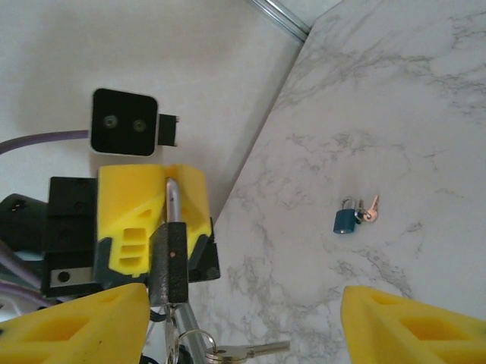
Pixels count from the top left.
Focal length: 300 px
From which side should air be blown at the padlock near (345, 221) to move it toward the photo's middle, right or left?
right
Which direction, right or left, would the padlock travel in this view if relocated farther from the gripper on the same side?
right
